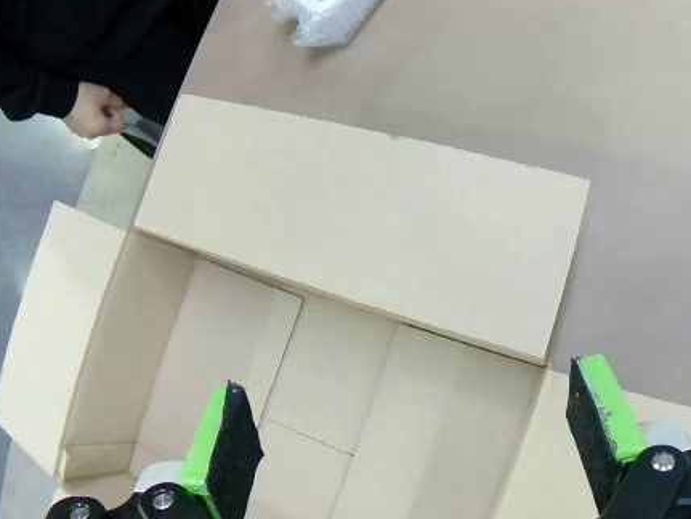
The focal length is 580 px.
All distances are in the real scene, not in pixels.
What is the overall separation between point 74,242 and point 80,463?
206mm

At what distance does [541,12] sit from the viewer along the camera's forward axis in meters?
0.50

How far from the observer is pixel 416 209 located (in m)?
0.39

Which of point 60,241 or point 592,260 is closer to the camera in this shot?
point 592,260

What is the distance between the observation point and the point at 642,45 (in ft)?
1.52

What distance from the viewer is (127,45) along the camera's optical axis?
0.70 metres

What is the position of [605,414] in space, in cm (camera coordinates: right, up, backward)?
(5.2, -3.2, -10.7)

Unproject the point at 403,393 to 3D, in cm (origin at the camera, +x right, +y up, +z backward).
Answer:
(4.7, -11.2, -47.4)

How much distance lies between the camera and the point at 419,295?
383 millimetres

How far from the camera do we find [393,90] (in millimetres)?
537

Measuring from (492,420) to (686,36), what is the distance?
1.294ft

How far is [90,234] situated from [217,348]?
0.16 m

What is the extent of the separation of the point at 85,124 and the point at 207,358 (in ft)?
1.39

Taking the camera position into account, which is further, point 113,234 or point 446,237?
point 113,234

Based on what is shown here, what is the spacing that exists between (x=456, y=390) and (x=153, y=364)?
0.960 ft

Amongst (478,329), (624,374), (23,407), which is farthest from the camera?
(23,407)

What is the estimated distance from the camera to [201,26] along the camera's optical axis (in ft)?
2.64

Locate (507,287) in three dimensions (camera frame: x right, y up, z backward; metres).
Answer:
(0.104, -0.019, -0.364)

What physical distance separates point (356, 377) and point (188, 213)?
0.20 meters

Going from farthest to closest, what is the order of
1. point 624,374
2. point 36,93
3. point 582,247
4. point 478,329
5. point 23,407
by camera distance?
point 36,93, point 23,407, point 582,247, point 624,374, point 478,329

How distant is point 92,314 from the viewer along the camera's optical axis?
18.45 inches

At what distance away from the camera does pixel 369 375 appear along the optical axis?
487mm

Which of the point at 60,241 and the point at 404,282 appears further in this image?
the point at 60,241
